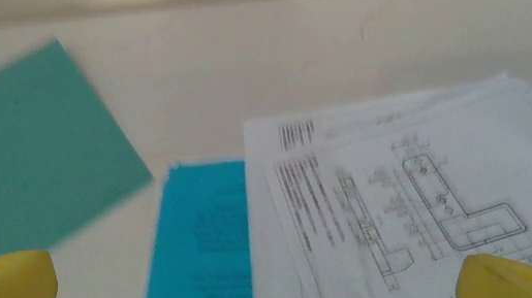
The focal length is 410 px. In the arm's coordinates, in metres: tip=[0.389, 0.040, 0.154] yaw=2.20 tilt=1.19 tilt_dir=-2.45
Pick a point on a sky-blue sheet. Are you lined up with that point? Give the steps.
Sky-blue sheet: pixel (206, 271)
Spot straight below the gripper: below the image
Error right in the image ~ -0.057 m
Error up in the image ~ 0.064 m
Image right, in the arm's axes = (cos(yaw), sin(yaw)) = (cos(2.20), sin(2.20)) = (-0.589, 0.808)
Image up, in the arm's axes = (-sin(yaw), cos(yaw)) = (-0.808, -0.589)
Move = error right * image right + error up * image up = -0.057 * (-0.589, 0.808) + 0.064 * (-0.808, -0.589) = (-0.018, -0.084) m
New position = tip + move = (0.389, 0.040) + (-0.018, -0.084) = (0.371, -0.044) m
Length of the move = sqrt((-0.018)**2 + (-0.084)**2) = 0.086 m
Lined up (within 0.02 m)? 0.086 >= 0.02, so no
